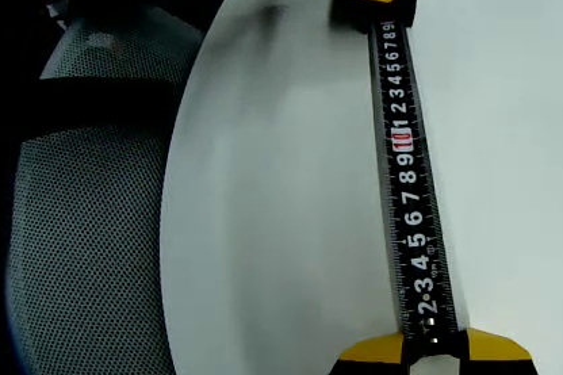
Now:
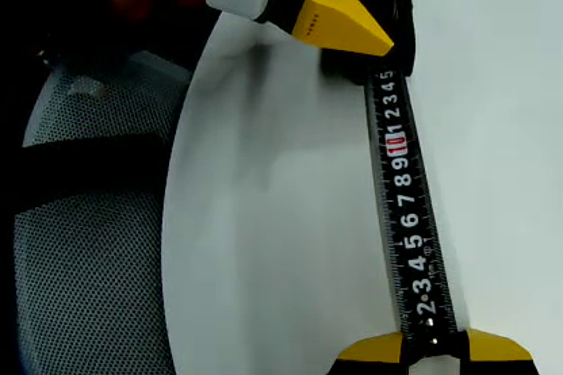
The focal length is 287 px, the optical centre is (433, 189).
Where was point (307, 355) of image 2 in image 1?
[292, 278]
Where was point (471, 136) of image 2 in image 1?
[461, 78]
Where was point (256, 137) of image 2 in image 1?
[263, 81]
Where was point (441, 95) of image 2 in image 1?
[436, 45]
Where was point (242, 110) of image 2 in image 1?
[252, 60]
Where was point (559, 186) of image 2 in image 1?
[542, 125]
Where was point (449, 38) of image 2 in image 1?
[446, 2]
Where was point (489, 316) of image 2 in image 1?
[473, 238]
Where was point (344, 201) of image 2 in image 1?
[341, 130]
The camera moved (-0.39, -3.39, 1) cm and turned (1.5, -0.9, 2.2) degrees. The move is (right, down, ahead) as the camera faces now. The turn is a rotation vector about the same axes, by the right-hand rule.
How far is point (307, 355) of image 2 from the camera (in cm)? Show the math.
Same point in image 1: (292, 278)
Lens distortion: too large to triangulate
Estimated depth ≈ 12.1 cm
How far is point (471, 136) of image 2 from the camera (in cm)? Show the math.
Same point in image 1: (461, 78)
Lens distortion: too large to triangulate
Estimated depth ≈ 15.4 cm
